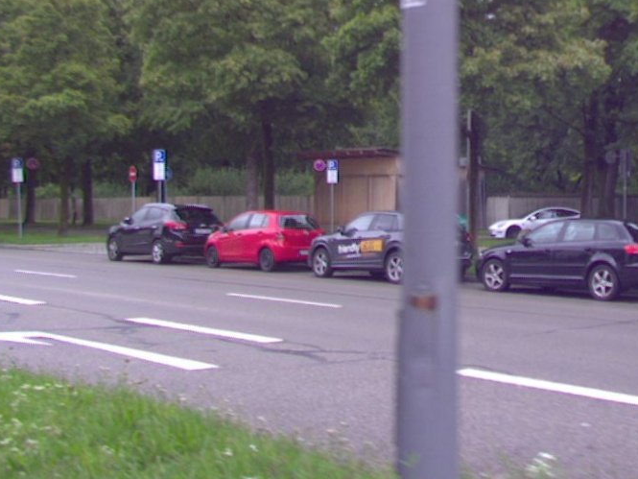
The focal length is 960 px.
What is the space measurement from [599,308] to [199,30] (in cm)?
1576

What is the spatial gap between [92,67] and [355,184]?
13.2 meters

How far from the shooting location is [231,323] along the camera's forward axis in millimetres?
13099

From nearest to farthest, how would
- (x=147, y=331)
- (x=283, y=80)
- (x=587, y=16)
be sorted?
(x=147, y=331), (x=587, y=16), (x=283, y=80)

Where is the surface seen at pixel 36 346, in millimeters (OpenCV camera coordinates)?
(-2810, 1054, 10846)

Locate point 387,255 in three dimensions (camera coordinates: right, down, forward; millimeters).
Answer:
(1458, 328, 20270)

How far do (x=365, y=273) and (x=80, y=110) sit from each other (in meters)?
22.4

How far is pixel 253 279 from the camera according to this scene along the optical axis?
23329mm

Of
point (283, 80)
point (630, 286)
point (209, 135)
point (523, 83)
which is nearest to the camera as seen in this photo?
point (630, 286)

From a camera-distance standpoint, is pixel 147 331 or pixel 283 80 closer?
pixel 147 331

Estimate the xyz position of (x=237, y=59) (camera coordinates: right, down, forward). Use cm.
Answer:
(-215, -485, 2729)

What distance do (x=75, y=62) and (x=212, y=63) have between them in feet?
51.6

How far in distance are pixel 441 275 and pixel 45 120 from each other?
2473 cm

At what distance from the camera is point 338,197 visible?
47195mm

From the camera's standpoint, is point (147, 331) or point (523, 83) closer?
point (147, 331)

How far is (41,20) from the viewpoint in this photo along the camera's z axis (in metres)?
42.3

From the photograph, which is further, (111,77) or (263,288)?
(111,77)

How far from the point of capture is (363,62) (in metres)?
20.5

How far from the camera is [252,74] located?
26493 millimetres

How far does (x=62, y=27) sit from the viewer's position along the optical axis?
43556mm

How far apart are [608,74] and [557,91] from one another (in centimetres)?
133

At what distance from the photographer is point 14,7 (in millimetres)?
50177

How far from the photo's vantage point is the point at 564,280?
1620 centimetres
